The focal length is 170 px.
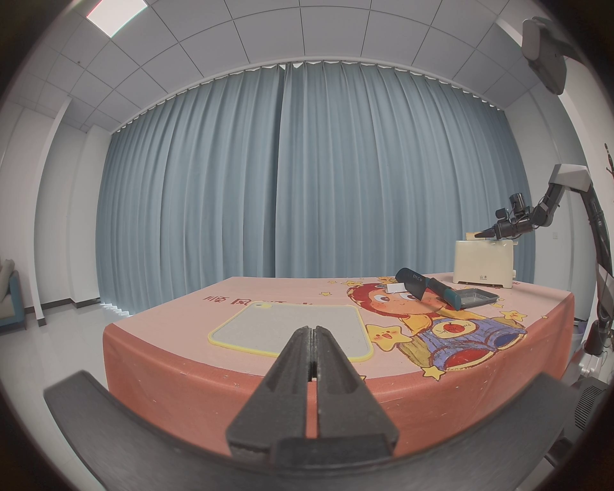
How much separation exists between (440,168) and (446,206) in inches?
13.39

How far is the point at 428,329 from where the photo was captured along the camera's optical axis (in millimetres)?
228

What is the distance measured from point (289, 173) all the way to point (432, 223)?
1.212 metres

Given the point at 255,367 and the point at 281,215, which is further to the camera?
the point at 281,215

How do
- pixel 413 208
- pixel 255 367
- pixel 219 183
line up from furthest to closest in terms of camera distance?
pixel 219 183
pixel 413 208
pixel 255 367

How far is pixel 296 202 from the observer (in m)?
1.215

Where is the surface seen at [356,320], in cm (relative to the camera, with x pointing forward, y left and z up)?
(29.2, -9.6, -14.3)

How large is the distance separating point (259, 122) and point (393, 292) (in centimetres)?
157.5

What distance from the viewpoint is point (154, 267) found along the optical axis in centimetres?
130.2

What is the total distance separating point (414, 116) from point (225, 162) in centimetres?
175.2

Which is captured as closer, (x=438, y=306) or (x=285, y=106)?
(x=438, y=306)

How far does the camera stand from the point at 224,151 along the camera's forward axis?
1.227m

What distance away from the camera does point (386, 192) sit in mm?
1162

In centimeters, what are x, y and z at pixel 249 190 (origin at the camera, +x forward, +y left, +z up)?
(121.7, 43.5, 42.0)

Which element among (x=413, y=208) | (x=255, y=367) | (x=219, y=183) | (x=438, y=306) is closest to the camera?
(x=255, y=367)

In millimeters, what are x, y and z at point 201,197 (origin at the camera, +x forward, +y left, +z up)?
(1238, 877, 404)

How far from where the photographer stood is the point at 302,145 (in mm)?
1185

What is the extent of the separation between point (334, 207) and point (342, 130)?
2.209ft

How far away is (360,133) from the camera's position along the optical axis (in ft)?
3.870

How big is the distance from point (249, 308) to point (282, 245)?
839 millimetres

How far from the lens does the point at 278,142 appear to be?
1203mm

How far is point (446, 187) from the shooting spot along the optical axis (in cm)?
112.0

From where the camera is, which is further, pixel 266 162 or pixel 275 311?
pixel 266 162
